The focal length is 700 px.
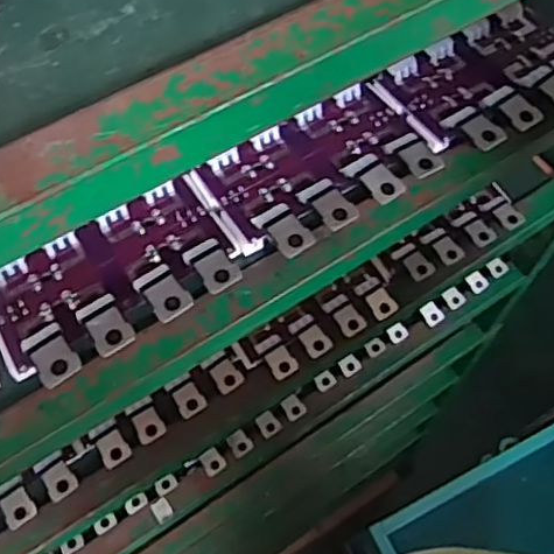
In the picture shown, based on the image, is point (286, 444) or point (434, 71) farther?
point (286, 444)

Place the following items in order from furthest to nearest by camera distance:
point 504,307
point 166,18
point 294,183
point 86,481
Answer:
1. point 504,307
2. point 86,481
3. point 294,183
4. point 166,18

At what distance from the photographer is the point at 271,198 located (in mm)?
319

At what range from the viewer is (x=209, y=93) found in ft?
0.584

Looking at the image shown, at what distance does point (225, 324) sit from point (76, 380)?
0.064 meters

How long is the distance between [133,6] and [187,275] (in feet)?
0.399

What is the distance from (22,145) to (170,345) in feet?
0.470

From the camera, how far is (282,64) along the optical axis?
0.182 metres

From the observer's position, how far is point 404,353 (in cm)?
59.1

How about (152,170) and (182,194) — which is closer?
(152,170)

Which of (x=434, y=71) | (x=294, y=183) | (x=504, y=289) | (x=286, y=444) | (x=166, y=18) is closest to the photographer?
(x=166, y=18)

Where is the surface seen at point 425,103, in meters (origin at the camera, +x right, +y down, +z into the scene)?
(0.075, -0.089, 0.346)

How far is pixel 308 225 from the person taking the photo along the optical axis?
0.998 ft

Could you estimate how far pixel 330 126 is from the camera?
1.120 ft

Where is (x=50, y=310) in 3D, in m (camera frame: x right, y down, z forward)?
(-0.096, 0.013, 0.296)

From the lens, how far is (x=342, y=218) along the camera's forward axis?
0.306 meters

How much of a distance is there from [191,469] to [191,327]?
10.94 inches

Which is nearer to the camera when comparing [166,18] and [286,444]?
[166,18]

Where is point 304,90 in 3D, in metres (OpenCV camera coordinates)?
(0.008, -0.052, 0.188)

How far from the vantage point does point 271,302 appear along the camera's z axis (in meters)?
0.306

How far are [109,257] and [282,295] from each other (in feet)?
0.258

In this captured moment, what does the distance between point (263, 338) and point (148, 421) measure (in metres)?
0.083

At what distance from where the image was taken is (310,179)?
0.324 m
